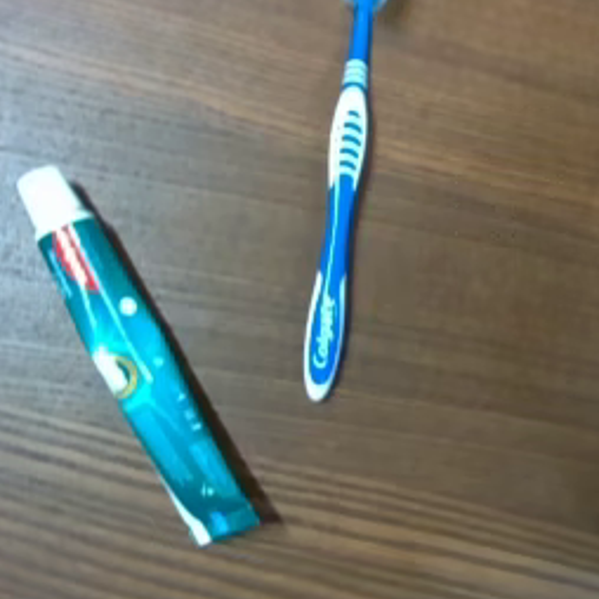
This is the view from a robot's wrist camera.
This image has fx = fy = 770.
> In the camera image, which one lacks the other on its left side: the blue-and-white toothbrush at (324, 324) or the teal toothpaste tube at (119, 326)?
the teal toothpaste tube
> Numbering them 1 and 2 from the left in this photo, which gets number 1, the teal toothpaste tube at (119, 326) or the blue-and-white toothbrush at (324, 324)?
the teal toothpaste tube
